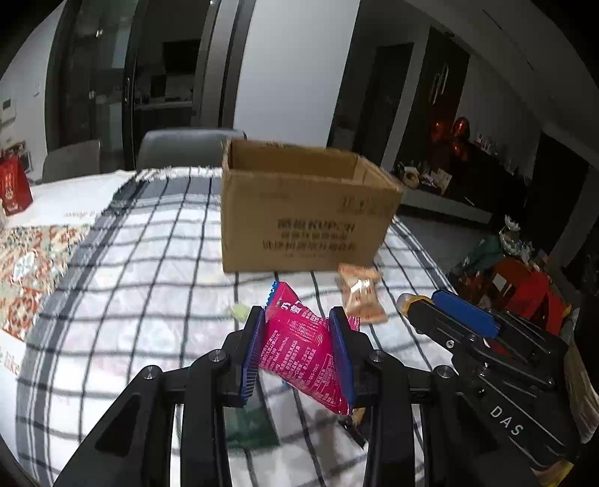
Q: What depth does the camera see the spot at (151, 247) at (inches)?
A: 12.5 inches
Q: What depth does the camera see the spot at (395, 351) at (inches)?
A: 10.1 inches
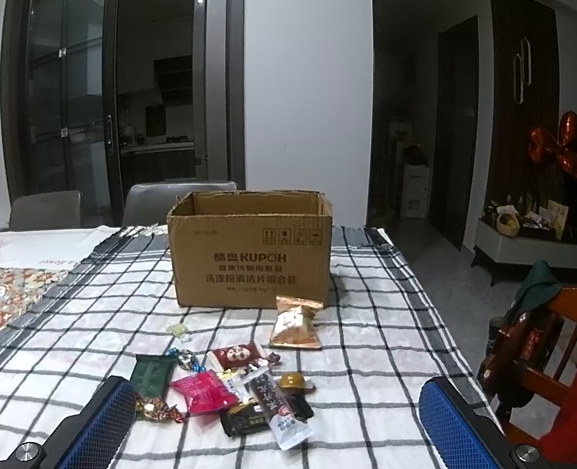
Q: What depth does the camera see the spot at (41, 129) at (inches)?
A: 64.9 inches
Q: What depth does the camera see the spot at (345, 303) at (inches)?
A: 20.8 inches
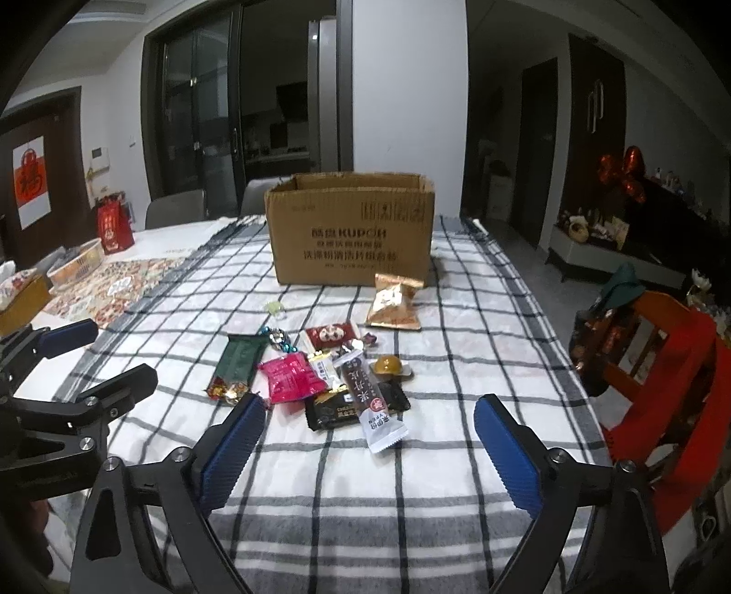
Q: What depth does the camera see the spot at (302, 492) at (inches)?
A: 7.0 inches
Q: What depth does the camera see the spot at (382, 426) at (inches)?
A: 8.0 inches
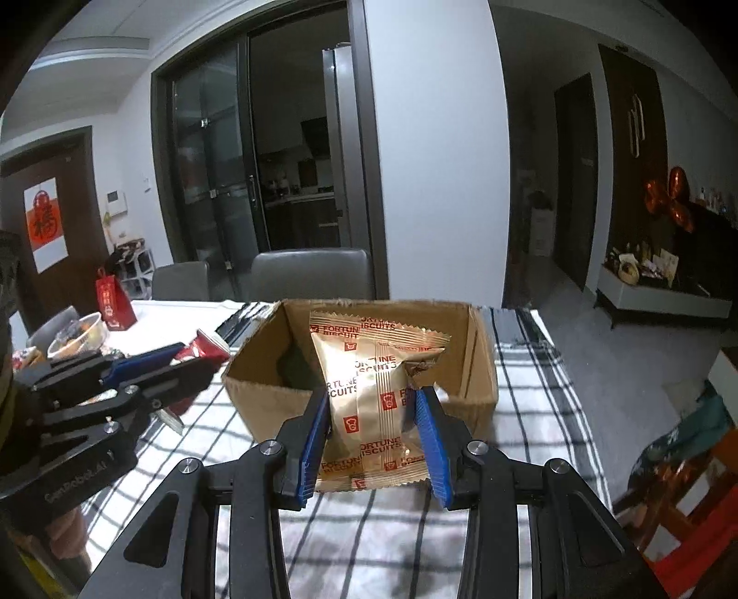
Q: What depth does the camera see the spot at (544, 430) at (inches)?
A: 11.7 inches
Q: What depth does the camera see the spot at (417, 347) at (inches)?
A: 5.1 inches
